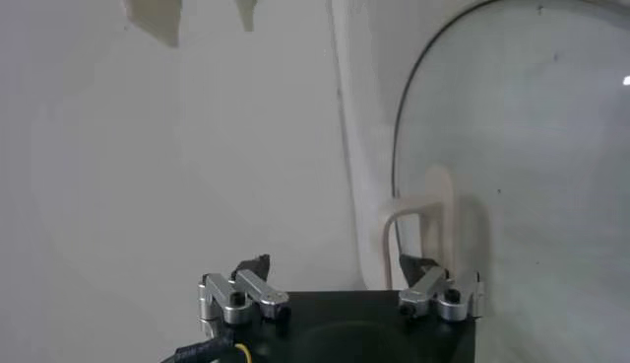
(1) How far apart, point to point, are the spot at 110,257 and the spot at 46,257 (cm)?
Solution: They're about 9.9 centimeters apart.
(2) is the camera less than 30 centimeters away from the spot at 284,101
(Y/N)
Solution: N
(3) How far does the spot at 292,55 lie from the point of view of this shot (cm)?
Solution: About 52.0 centimeters from the camera.
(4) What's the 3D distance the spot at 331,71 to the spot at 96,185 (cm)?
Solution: I get 42.1 centimeters.
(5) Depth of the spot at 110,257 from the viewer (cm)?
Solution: Roughly 53.6 centimeters from the viewpoint.
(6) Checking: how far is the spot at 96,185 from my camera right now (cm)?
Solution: Around 51.4 centimeters.
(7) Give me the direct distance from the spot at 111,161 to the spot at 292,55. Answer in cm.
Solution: Roughly 33.4 centimeters.
